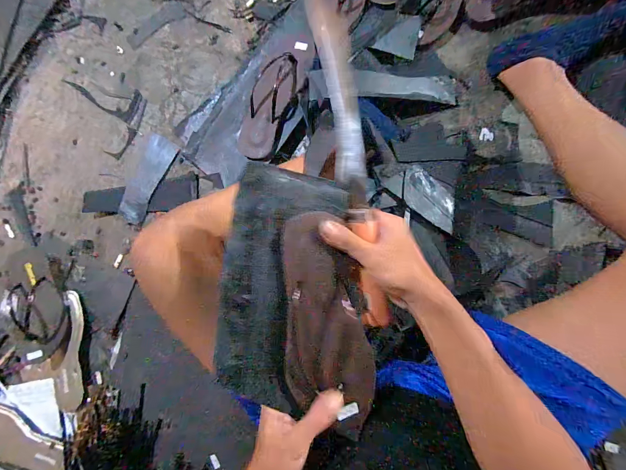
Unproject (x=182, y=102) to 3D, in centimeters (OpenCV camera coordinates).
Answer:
(-28.5, -28.8, 65.7)

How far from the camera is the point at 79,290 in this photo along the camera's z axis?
0.659 meters

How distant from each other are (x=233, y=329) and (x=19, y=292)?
0.615 metres

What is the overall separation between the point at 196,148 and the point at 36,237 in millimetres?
445

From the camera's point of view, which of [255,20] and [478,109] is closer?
[478,109]

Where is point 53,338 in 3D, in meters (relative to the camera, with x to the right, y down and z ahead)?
(-0.551, 0.220, 0.638)

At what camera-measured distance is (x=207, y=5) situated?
672 mm

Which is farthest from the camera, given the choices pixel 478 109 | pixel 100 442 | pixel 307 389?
pixel 100 442

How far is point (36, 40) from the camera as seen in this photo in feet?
2.333

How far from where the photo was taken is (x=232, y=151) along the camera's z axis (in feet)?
1.937

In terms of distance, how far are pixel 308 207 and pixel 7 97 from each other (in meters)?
0.883

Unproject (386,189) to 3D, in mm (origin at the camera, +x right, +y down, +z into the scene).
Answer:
(126, -77, 514)

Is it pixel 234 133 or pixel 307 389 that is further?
pixel 234 133

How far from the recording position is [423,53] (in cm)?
56.3

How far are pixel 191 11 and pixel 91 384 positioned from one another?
2.730 feet

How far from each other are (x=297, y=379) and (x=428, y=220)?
0.333m

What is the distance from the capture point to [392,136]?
51.6 cm

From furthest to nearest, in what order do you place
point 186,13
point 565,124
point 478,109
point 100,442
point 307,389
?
point 186,13 > point 100,442 > point 478,109 > point 565,124 > point 307,389

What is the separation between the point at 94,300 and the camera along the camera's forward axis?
0.662 meters

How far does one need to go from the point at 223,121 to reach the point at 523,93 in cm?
54.3

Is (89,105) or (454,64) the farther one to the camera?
(89,105)

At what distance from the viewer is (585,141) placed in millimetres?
449

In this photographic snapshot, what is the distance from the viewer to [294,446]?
31.0cm
